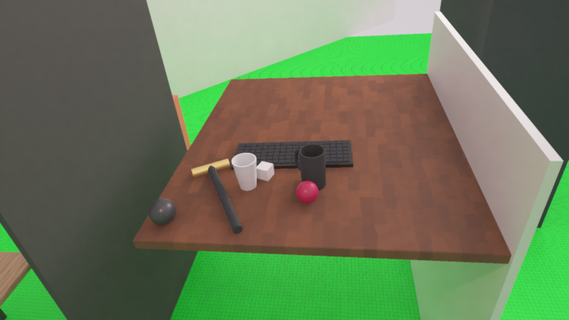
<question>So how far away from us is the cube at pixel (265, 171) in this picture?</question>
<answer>It's roughly 105.1 cm from the lens.</answer>
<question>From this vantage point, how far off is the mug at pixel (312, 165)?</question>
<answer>Looks like 96.7 cm.</answer>
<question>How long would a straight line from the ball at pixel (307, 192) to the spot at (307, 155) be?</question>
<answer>That's roughly 12.3 cm.</answer>
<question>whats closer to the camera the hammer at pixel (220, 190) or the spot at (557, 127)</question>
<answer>Looks like the hammer at pixel (220, 190).</answer>
